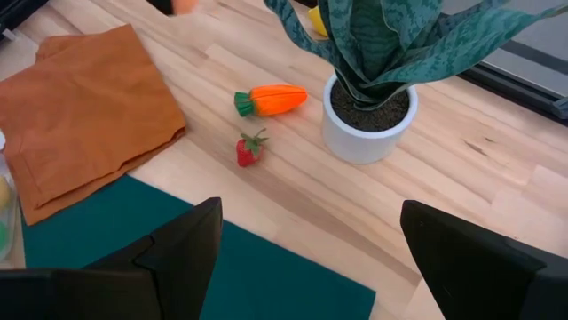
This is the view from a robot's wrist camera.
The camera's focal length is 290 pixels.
> Planning a pinch grasp on the orange toy carrot @ 269,100: how wide is it? (Unit: centimetres) A rough figure will do. Reply in plain English.
Side to side, the width of the orange toy carrot @ 269,100 is about 4 centimeters.
> Sanity check: how long is the orange toy carrot @ 269,100 really? (Unit: centimetres) A rough figure will do. Reply in plain English.
In the real world, the longest dimension of the orange toy carrot @ 269,100 is about 9 centimeters.
> Please give distance of the potted plant @ 397,45 from the green cloth @ 269,284. (Unit: centimetres) A rough figure will do. Reply in plain English.
The actual distance between the potted plant @ 397,45 and the green cloth @ 269,284 is close to 26 centimeters.
> Could you estimate how far the small red strawberry is from the camera? (Unit: centimetres) A rough figure will do. Reply in plain English.
Relative to the camera, the small red strawberry sits at a depth of 34 centimeters.
